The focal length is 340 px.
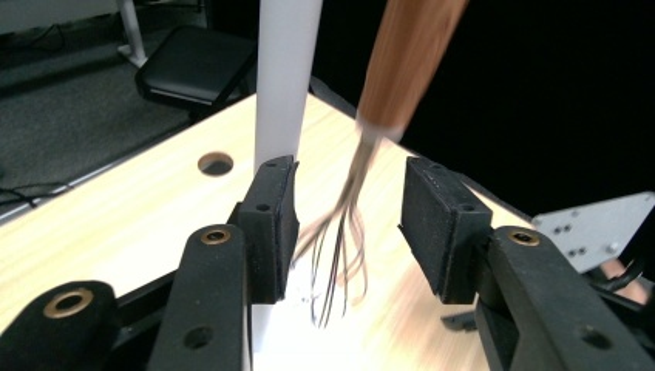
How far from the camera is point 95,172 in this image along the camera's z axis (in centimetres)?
118.3

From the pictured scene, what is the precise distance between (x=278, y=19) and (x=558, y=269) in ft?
0.31

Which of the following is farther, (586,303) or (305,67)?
(305,67)

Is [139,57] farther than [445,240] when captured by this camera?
Yes

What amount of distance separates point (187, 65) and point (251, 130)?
57.0 centimetres

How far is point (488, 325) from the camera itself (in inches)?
2.86

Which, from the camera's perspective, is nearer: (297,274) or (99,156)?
(297,274)

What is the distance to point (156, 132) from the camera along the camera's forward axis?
1.37 metres

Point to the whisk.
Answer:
(340, 255)

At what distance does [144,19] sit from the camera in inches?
74.29

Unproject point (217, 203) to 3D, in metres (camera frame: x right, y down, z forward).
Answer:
(-0.144, 0.023, 0.438)

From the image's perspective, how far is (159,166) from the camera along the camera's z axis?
1.509ft

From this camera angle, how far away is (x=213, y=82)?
93.8cm

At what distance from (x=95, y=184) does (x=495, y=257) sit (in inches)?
18.86

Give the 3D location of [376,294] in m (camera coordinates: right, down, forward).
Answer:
(0.058, 0.128, 0.396)

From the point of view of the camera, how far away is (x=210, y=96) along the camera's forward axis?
905 millimetres

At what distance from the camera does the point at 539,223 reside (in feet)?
0.89

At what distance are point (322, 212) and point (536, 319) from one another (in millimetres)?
410
